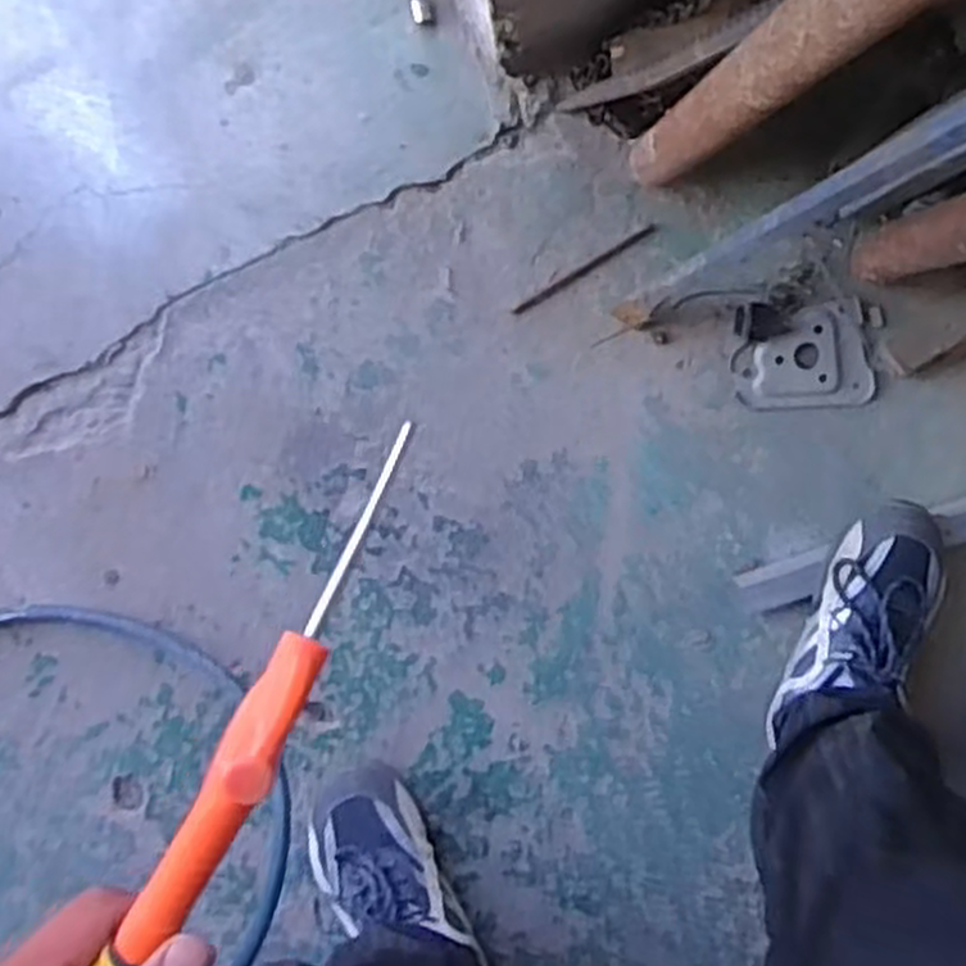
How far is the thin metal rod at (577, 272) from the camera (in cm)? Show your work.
Edges: (511, 313), (656, 227)
Physical size ≈ 14.9 cm
Apparent size = √((656 - 511)² + (313 - 227)²) = 169 px
Focal length ≈ 1020 px
Depth = focal length · physical size / apparent size = 1020 · 14.9 / 169 = 89.9 cm
